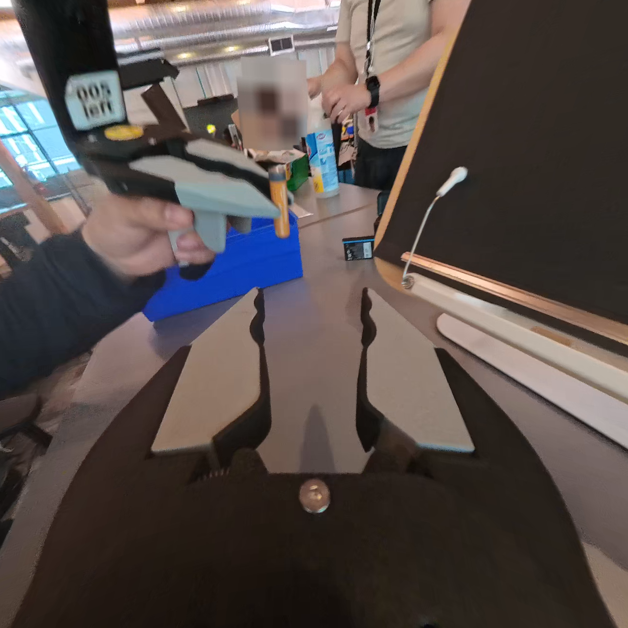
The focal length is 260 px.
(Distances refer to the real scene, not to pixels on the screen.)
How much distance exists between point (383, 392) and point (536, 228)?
166mm

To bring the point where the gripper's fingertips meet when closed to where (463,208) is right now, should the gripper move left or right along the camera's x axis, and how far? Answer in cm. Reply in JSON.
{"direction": "right", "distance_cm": 11.5}

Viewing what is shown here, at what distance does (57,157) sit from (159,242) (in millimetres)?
6742

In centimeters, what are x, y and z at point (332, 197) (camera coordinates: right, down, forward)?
(6.2, -39.8, 89.6)

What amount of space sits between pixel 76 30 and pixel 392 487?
275mm

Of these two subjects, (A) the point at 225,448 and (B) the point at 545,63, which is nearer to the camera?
(A) the point at 225,448

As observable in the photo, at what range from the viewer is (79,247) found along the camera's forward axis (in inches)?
9.12

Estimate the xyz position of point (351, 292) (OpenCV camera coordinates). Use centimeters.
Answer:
(5.7, -3.3, 39.8)

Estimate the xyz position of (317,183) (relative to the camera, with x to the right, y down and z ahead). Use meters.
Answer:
(0.012, -0.431, 0.867)

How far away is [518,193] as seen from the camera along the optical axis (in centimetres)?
17.3

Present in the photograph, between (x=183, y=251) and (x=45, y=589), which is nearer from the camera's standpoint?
(x=45, y=589)

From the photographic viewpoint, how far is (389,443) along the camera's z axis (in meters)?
0.067

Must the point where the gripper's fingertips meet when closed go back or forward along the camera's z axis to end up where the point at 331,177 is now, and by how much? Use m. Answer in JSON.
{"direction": "forward", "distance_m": 0.700}

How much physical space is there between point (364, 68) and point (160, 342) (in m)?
1.036

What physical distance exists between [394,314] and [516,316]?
11.4 centimetres

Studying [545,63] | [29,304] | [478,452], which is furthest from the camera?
[29,304]

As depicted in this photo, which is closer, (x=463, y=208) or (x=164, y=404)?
(x=164, y=404)

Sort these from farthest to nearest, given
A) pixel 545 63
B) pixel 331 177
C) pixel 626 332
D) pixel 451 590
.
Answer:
pixel 331 177 > pixel 545 63 > pixel 626 332 > pixel 451 590

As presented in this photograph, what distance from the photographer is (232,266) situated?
1.350ft

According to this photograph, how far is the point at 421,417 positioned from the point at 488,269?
0.161 meters

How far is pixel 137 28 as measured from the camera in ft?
14.572

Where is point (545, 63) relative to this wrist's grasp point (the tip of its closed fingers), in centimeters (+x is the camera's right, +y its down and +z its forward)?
(14.6, -14.3, 1.4)

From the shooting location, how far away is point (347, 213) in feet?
2.388

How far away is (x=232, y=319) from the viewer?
105 mm

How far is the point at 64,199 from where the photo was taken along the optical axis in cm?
463.6

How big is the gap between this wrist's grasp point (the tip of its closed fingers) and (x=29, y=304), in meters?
0.275

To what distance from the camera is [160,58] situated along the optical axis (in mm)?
1226
